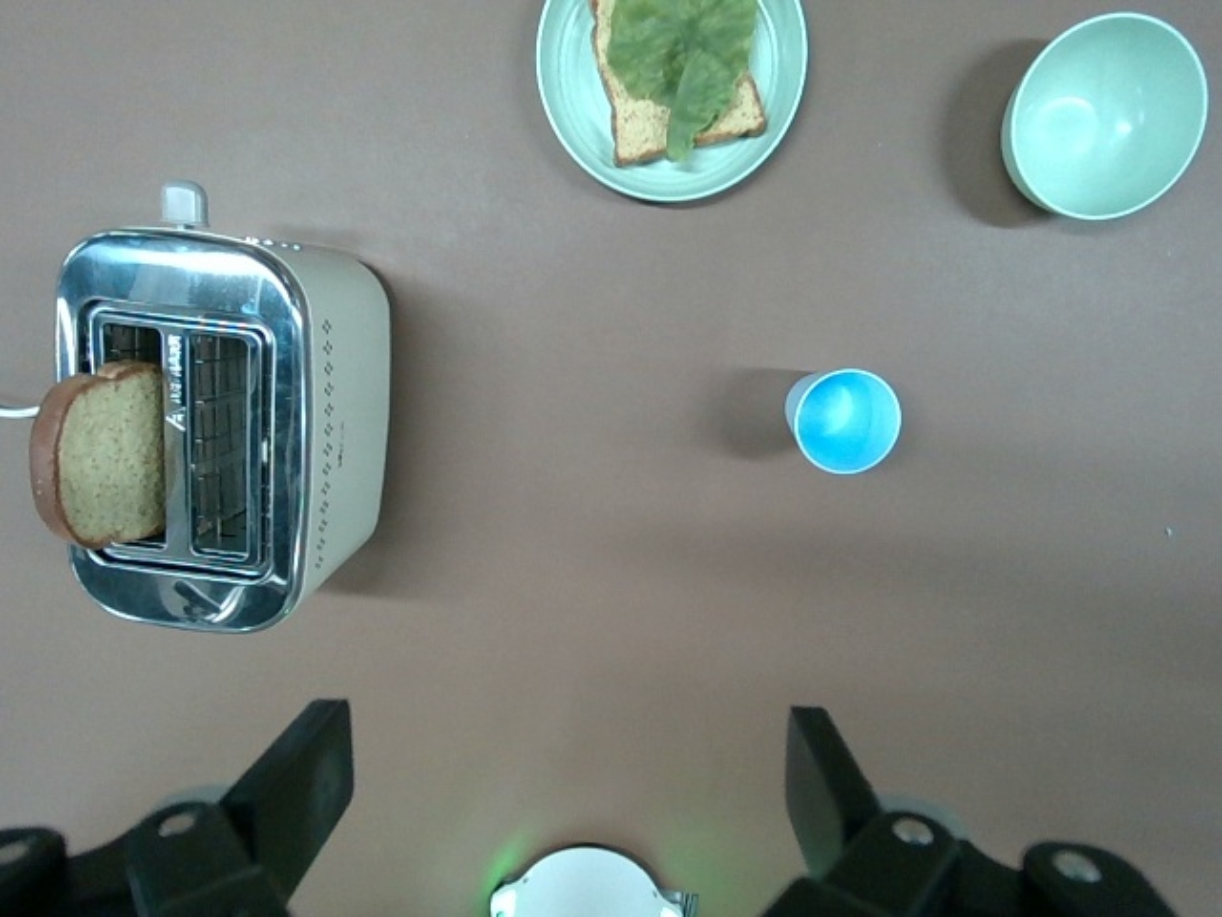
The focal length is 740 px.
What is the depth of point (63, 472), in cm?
40.6
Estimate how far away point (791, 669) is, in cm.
67.2
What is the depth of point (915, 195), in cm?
58.2
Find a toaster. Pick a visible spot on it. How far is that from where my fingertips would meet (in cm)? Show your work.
Where the fingertips would meet: at (570, 746), depth ~ 16.4 cm
Toaster: at (264, 333), depth ~ 43.4 cm
Forward = object depth - fingertip depth = 43.4 - 16.4 = 27.0 cm
Right of the fingertips ~ -19.7 cm
Down from the fingertips ~ -14.1 cm
Total distance = sqrt(forward**2 + right**2 + down**2) = sqrt(27.0**2 + (-19.7)**2 + (-14.1)**2) = 36.3 cm
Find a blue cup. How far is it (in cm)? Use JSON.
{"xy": [842, 415], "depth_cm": 59.7}
